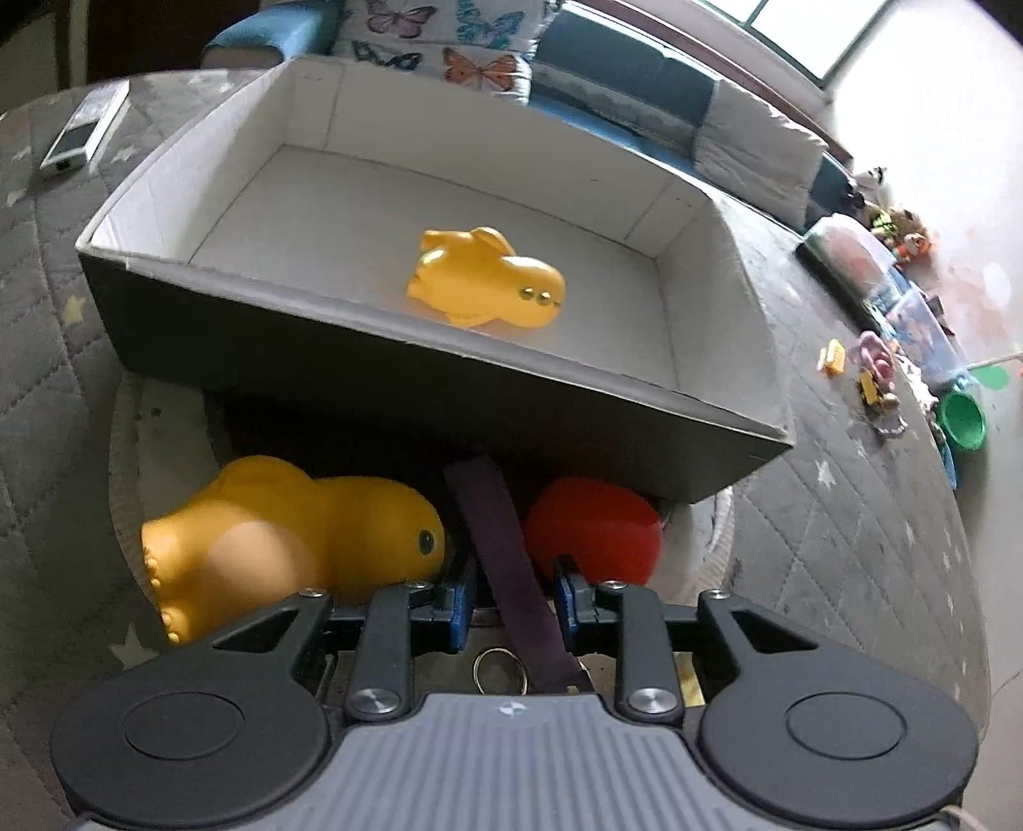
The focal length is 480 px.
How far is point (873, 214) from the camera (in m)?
1.571
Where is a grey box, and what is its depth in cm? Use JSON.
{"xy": [421, 378], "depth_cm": 14.1}
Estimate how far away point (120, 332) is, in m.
0.127
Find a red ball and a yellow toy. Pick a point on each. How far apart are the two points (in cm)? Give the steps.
Red ball: pixel (594, 530), depth: about 17.6 cm
Yellow toy: pixel (485, 284), depth: about 19.2 cm
Gap across the image: about 10.9 cm
Depth gap = 19.2 - 17.6 = 1.6 cm
Total distance = sqrt(gap across the image^2 + depth gap^2) = sqrt(10.9^2 + 1.6^2) = 11.0 cm
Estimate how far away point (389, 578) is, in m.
0.129
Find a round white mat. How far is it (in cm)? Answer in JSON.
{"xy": [128, 435], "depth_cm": 14.2}
